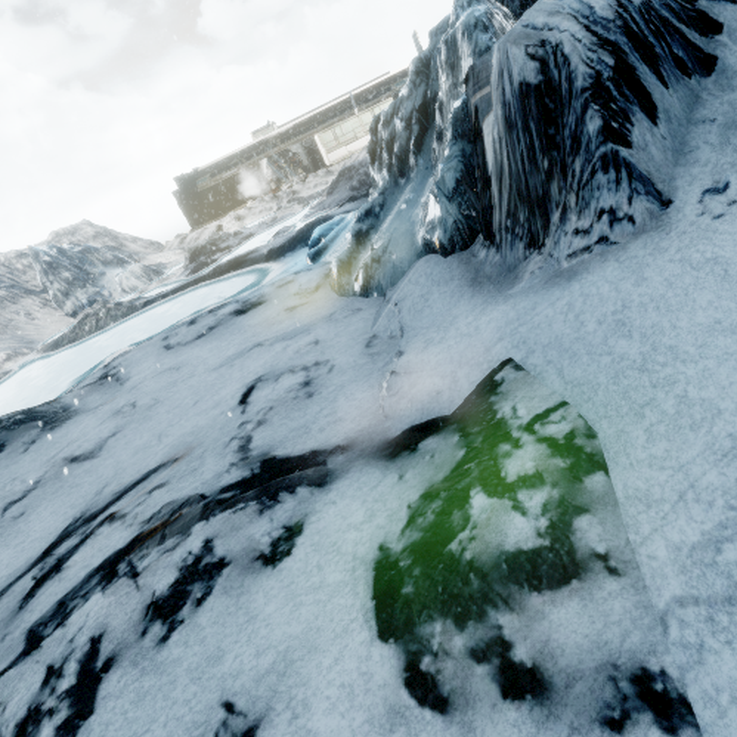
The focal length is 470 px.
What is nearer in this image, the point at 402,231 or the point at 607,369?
the point at 607,369

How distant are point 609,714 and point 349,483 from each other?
101 inches

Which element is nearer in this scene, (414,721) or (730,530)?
(730,530)

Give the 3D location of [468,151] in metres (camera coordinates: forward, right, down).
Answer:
(7.15, 1.56, -3.40)

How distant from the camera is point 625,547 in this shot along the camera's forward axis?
2.84m

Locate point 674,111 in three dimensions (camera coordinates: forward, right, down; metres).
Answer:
(4.52, 3.00, -2.54)

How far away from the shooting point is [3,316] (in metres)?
28.3

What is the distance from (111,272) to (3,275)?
7333mm

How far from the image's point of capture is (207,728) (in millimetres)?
3102

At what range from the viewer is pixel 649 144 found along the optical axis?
443 centimetres

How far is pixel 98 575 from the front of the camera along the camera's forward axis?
4755 millimetres

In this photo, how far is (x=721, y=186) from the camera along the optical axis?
3.98 m

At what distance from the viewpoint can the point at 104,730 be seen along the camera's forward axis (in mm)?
3325

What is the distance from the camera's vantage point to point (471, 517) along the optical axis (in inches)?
134

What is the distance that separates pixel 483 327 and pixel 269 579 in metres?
3.43

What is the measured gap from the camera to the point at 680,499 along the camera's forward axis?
9.24 feet

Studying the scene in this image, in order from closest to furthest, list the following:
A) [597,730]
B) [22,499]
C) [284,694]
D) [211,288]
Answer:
[597,730] < [284,694] < [22,499] < [211,288]

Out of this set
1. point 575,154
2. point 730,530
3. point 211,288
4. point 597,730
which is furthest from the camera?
point 211,288

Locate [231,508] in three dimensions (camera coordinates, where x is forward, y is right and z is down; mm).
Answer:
(4688, -1342, 1342)

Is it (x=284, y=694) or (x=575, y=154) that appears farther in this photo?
(x=575, y=154)

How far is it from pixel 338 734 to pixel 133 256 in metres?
39.0

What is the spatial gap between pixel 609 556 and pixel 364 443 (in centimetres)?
274

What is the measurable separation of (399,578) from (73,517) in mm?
5822
